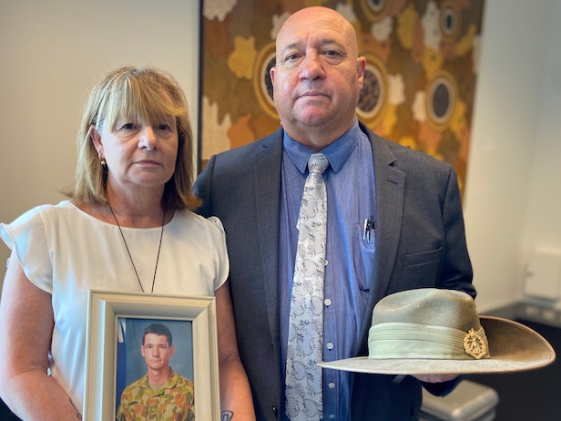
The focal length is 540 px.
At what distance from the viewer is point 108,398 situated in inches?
40.5

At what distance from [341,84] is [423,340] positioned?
68cm

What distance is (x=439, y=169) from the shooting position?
156cm

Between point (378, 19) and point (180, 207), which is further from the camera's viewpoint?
point (378, 19)

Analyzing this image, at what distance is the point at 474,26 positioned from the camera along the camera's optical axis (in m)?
4.22

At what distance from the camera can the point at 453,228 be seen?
1.55 metres

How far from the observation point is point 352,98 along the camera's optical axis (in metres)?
1.48

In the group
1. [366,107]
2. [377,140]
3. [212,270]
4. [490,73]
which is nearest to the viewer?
[212,270]

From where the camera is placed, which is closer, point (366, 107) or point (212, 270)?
point (212, 270)

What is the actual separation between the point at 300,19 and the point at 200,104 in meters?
1.16

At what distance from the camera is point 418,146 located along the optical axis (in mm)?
3944

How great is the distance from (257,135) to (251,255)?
1535 millimetres

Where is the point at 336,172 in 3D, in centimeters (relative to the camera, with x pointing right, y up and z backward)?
(15, 10, -150)

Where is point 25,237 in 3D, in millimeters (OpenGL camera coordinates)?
(-554, -59, -1141)

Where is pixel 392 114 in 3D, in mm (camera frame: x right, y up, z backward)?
(765, 656, -3714)

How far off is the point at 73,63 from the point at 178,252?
123cm

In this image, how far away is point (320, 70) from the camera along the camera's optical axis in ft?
4.59

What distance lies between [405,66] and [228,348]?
2.92 metres

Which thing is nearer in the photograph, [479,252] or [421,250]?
[421,250]

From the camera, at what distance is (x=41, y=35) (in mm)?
2024

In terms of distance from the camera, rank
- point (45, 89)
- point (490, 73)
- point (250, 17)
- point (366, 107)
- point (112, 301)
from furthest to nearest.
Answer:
1. point (490, 73)
2. point (366, 107)
3. point (250, 17)
4. point (45, 89)
5. point (112, 301)

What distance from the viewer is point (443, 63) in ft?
13.3

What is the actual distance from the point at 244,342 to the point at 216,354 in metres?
0.23
